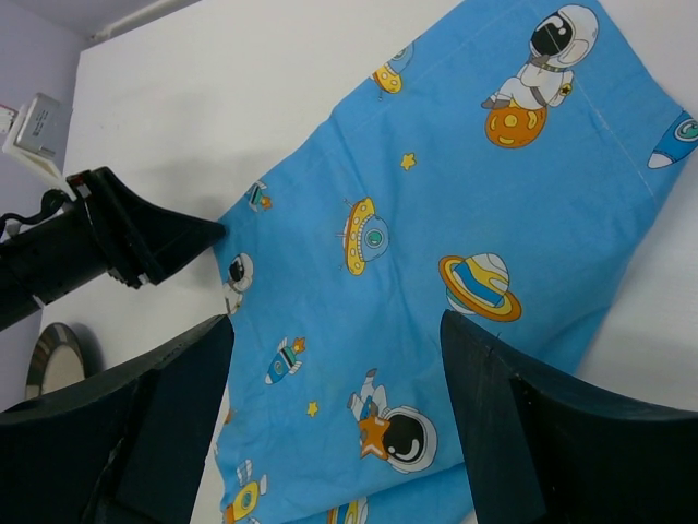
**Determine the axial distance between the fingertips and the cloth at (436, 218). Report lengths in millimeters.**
124 millimeters

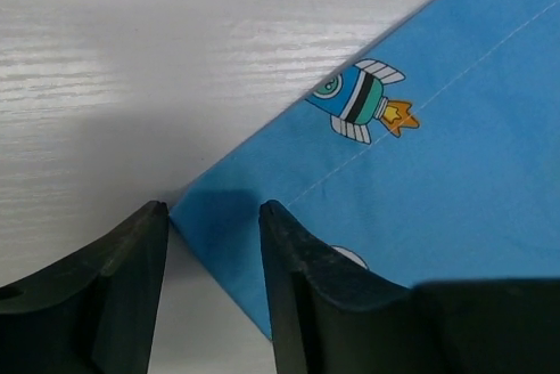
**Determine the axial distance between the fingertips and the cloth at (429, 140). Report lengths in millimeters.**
19 millimeters

